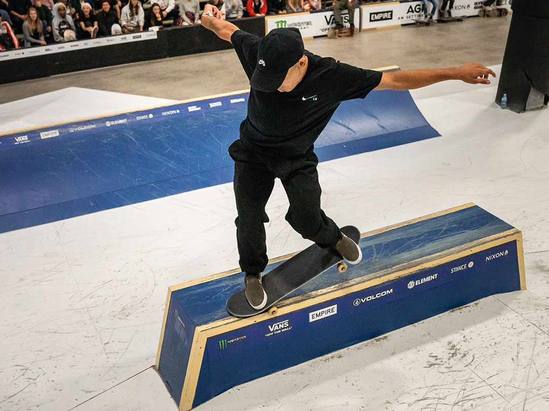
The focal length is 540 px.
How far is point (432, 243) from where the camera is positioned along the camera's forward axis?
410 centimetres

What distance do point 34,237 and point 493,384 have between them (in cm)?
438

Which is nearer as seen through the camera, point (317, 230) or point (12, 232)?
point (317, 230)

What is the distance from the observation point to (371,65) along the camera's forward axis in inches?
440

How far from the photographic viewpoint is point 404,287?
381 cm

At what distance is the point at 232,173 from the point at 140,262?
192cm

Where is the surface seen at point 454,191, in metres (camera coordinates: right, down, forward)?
(1.97, -0.16, 5.96)

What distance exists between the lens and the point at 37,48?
11398 millimetres

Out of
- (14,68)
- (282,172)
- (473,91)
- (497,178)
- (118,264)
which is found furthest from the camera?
(14,68)

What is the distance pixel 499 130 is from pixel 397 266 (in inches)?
180

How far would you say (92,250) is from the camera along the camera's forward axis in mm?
5206

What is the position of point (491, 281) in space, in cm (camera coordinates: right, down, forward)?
(168, 59, 420)

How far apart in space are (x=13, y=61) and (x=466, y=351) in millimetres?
10847

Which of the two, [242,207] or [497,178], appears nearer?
[242,207]

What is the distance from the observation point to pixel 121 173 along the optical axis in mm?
6394

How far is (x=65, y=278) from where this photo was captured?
480 centimetres

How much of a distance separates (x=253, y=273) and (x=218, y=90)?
286 inches

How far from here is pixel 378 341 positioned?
3.85 m

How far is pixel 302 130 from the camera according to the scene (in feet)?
9.91

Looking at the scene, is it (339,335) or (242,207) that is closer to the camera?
(242,207)

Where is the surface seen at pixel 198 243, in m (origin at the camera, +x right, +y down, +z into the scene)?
(-0.73, 0.36, 5.24)

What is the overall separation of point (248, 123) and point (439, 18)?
13.8 m

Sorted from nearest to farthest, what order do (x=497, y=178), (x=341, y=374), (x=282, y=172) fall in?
1. (x=282, y=172)
2. (x=341, y=374)
3. (x=497, y=178)
